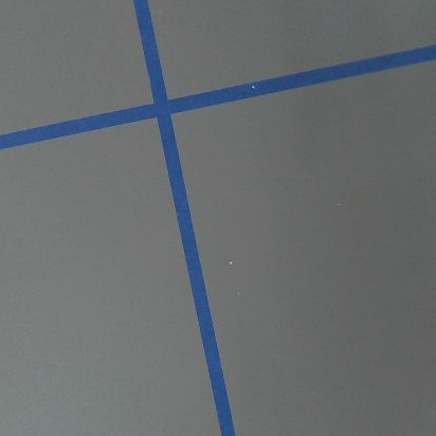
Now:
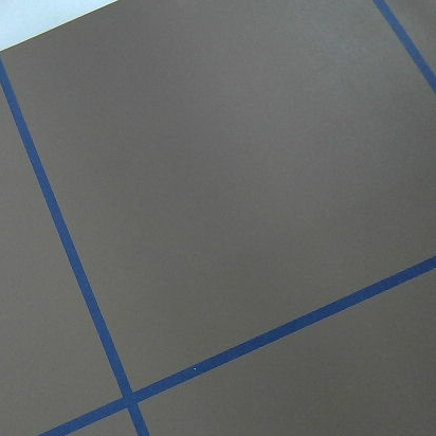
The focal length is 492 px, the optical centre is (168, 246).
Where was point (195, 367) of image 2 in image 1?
[254, 85]
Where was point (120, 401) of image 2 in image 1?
[149, 107]
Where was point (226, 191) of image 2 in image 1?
out of view
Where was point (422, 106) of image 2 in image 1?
out of view
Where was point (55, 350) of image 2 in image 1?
[77, 24]
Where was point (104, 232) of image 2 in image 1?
out of view
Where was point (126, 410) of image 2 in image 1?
[155, 119]
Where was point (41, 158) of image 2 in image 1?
out of view
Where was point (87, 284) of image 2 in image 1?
out of view
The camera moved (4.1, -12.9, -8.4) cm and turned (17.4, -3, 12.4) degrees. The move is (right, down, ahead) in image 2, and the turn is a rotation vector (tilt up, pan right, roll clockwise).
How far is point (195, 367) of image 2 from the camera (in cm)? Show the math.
Same point in image 1: (254, 85)
Lens distortion: small
With the camera's turn undone = (254, 85) rotated by (-17.4, 3, -12.4) degrees = (256, 222)
Shift in y = 222 − 367 = -145 px
Pixels from centre = 222 − 246 = -24 px
Depth = (focal length × move down − pixels from centre × move ahead) / shift = (492 × (-12.9) − (-24) × (-8.4)) / (-145) = (-6346.8 − 201.6) / (-145) = -6548.4 / (-145) = 45.2 cm
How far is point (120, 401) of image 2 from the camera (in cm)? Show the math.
Same point in image 1: (149, 107)
Lens distortion: small
With the camera's turn undone = (149, 107) rotated by (-17.4, 3, -12.4) degrees = (163, 263)
Shift in y = 263 − 401 = -138 px
Pixels from centre = 263 − 246 = 17 px
Depth = (focal length × move down − pixels from centre × move ahead) / shift = (492 × (-12.9) − 17 × (-8.4)) / (-138) = (-6346.8 − (-142.8)) / (-138) = -6204 / (-138) = 45.0 cm
